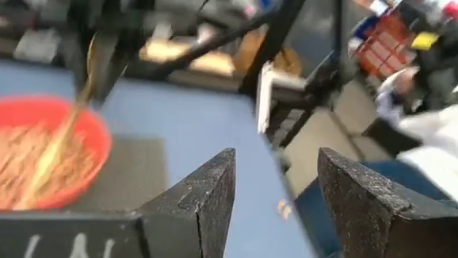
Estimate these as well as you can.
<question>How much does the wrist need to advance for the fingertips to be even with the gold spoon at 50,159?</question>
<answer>About 15.2 cm along the axis.</answer>
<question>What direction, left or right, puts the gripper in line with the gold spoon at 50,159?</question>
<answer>The answer is left.</answer>
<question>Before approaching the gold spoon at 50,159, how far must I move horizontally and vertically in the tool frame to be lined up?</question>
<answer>It's 23.9 cm left and 8.4 cm down.</answer>
